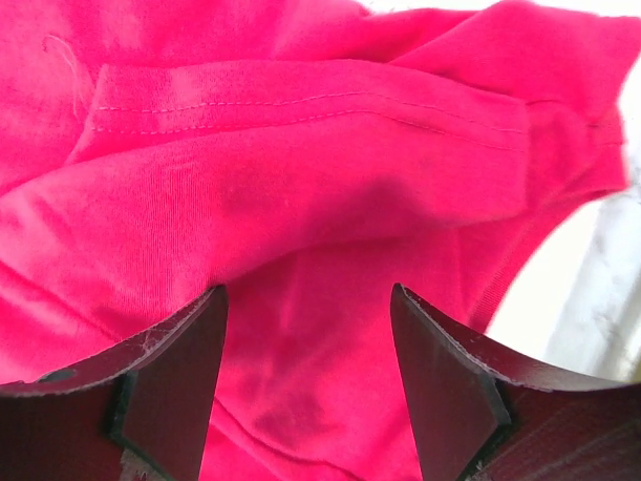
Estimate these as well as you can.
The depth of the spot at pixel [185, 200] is 131mm.
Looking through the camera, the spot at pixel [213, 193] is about 132mm away.
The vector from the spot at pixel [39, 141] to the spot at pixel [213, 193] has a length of 65mm.
